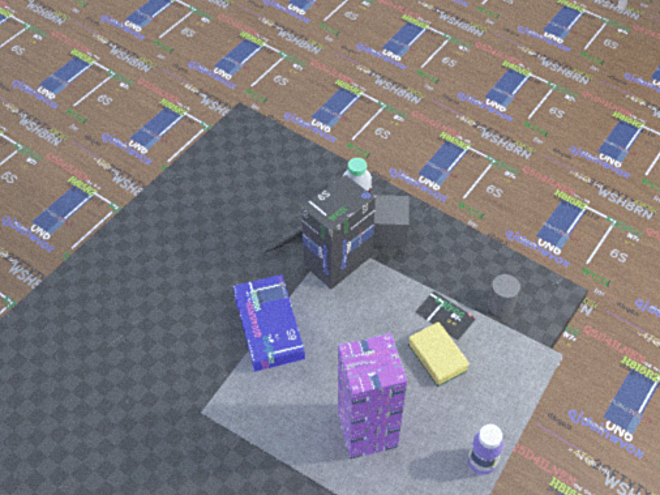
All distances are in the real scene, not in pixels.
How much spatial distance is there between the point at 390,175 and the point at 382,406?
4.527 feet

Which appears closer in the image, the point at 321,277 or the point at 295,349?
the point at 295,349

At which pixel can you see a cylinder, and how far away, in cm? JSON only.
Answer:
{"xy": [504, 295], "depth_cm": 141.5}

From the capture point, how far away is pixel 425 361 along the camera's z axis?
1382mm

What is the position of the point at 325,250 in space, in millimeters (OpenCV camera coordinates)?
(-7, 4, 1413)

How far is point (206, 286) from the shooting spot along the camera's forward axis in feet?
4.915

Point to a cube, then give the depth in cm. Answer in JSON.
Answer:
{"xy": [390, 221], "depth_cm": 149.9}

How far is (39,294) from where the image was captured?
149.1 cm

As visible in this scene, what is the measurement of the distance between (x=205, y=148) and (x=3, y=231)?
38.26 inches

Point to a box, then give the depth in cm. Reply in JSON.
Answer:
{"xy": [269, 323], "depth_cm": 141.6}

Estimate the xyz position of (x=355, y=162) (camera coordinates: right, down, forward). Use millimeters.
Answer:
(43, -143, 1504)

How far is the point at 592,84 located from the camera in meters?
2.723

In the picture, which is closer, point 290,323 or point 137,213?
point 290,323

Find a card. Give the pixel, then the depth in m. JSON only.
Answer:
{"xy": [445, 315], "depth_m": 1.458}

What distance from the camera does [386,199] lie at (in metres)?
1.527

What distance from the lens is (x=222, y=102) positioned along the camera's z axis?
2.681 metres

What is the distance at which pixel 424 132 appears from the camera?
2606 millimetres

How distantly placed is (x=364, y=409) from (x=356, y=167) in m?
0.465

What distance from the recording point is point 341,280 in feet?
4.902

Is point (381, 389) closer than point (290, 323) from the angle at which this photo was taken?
Yes

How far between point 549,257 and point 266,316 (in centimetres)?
114.6
